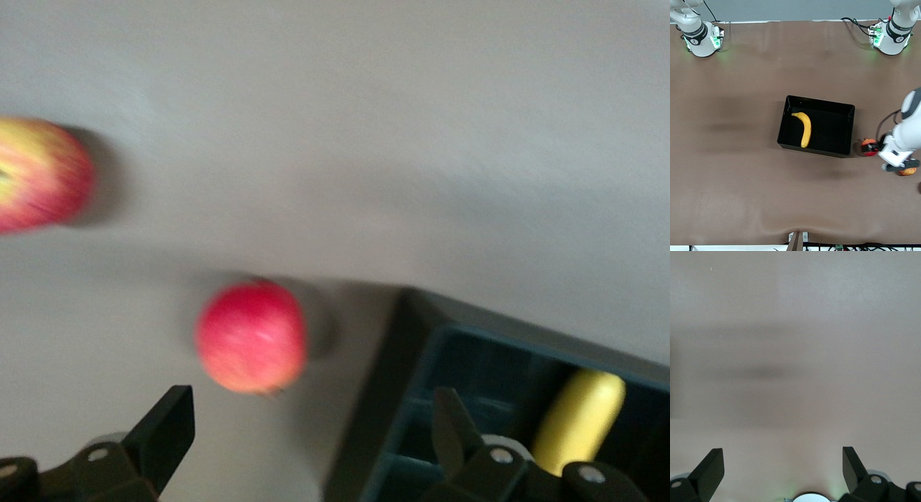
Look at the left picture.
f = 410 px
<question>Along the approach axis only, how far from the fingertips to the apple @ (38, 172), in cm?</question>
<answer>7.9 cm</answer>
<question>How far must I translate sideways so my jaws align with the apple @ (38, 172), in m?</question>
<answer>left 0.164 m</answer>
